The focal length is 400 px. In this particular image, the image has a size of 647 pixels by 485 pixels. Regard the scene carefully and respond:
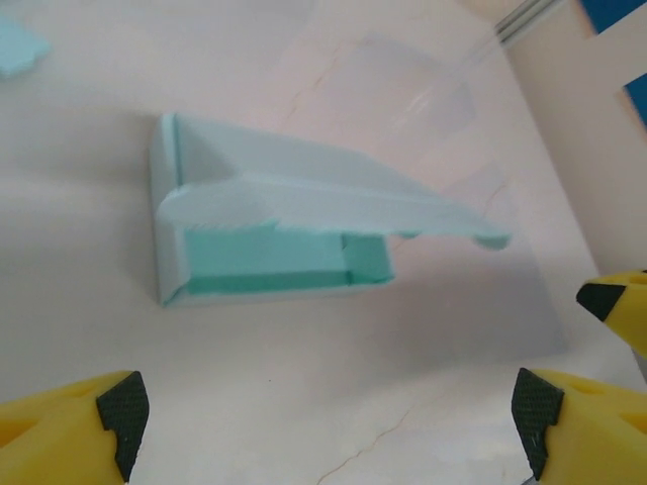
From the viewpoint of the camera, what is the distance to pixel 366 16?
494 millimetres

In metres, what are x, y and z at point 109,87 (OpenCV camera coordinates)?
(-0.139, -0.100, 0.256)

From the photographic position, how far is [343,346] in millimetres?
289

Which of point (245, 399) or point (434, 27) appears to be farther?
point (434, 27)

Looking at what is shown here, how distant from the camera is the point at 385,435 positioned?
282mm

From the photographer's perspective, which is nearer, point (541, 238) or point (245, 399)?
point (245, 399)

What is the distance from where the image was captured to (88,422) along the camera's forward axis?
73 mm

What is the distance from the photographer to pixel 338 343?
0.944ft

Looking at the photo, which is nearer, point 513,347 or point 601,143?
point 513,347

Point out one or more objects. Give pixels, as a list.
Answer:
- paper box (272, 231)

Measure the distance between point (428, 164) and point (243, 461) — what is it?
0.352 meters

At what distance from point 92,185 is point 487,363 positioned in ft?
1.182

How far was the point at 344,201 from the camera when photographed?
191mm

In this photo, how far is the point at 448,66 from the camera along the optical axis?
58.6 cm

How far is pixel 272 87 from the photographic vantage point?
0.346 metres

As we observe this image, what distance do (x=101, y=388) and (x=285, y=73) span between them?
33.7 centimetres

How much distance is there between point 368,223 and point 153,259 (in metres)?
0.132

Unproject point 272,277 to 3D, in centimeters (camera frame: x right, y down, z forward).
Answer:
(-3.5, 2.4, 27.4)
